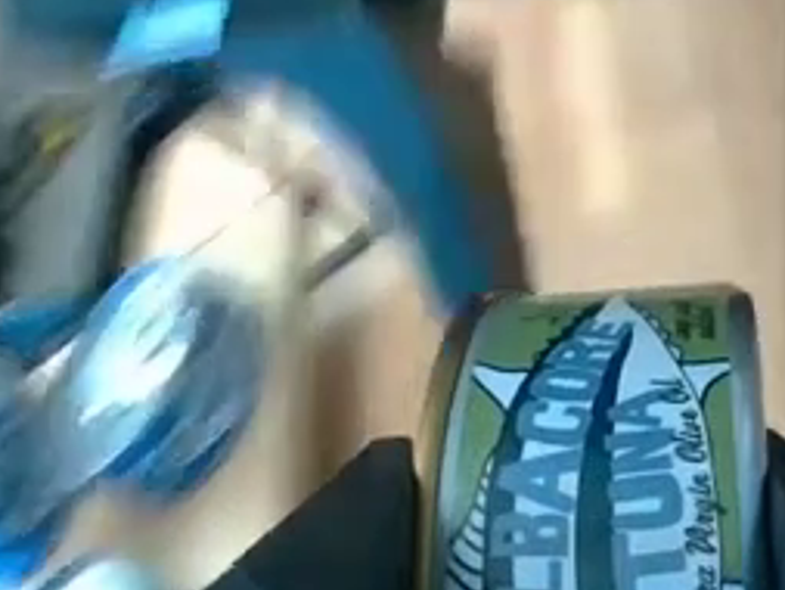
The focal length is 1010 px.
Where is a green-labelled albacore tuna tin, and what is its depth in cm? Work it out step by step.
Position in the image: (597, 414)
Edge pixels: (427, 582), (750, 573)
Apparent size = √((750 − 427)² + (582 − 573)²) = 323 px
True size ≈ 2.8 cm
Distance from the camera = focal length × true size ÷ apparent size = 1010 × 2.8 ÷ 323 = 8.8 cm
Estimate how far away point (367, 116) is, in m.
0.145
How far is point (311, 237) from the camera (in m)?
0.386
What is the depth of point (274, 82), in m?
0.144
